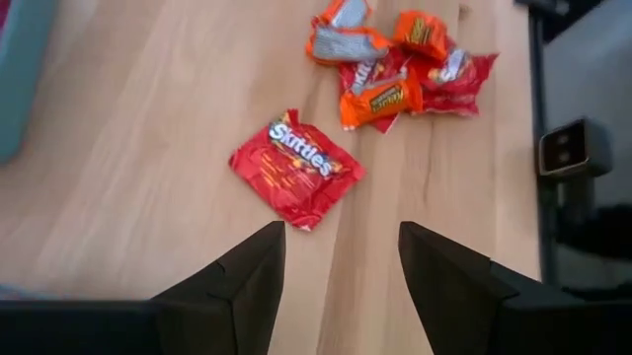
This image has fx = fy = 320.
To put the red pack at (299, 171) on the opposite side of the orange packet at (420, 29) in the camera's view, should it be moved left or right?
right

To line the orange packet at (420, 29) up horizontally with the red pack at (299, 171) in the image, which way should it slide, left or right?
left

